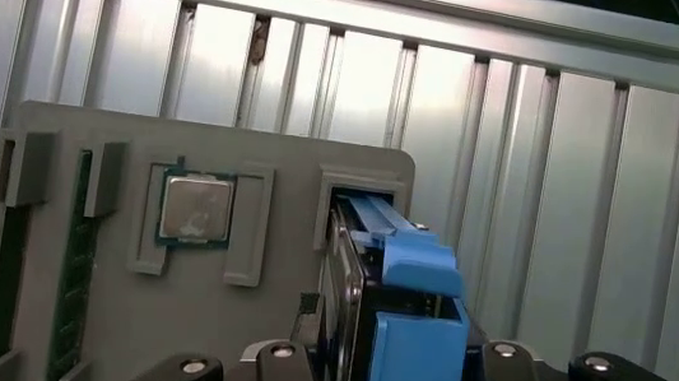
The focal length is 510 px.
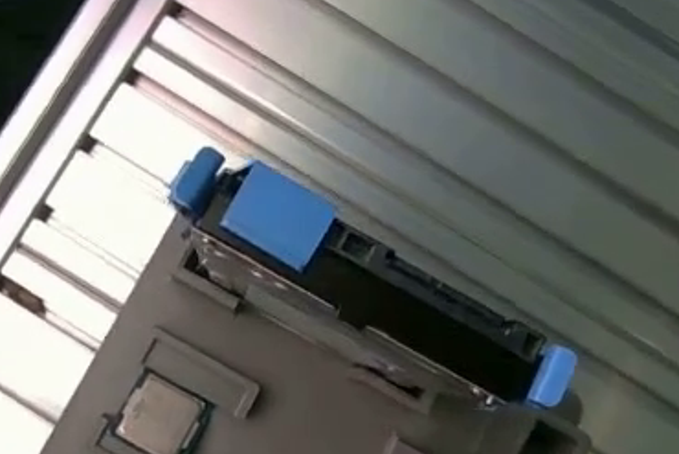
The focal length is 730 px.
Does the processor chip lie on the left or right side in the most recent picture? left
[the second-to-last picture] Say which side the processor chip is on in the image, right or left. left
